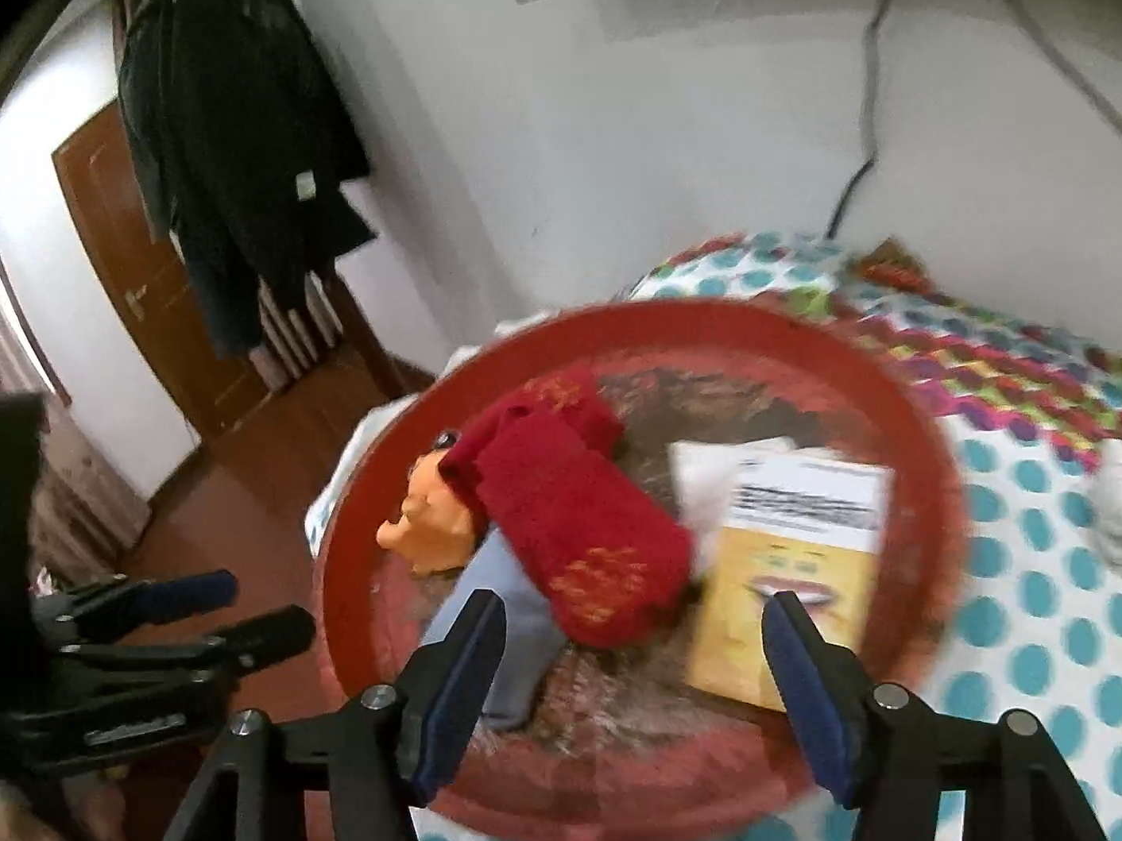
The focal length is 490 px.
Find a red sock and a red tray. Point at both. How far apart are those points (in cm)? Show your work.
Red sock: pixel (609, 563), depth ≈ 17.6 cm
Red tray: pixel (711, 781), depth ≈ 15.1 cm
Gap across the image ≈ 8.8 cm
Depth gap = 17.6 − 15.1 = 2.5 cm
Distance = √(gap across the image² + depth gap²) = √(8.8² + 2.5²) = 9.1 cm
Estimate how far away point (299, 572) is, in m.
1.211
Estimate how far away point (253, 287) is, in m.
0.714
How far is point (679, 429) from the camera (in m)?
0.286
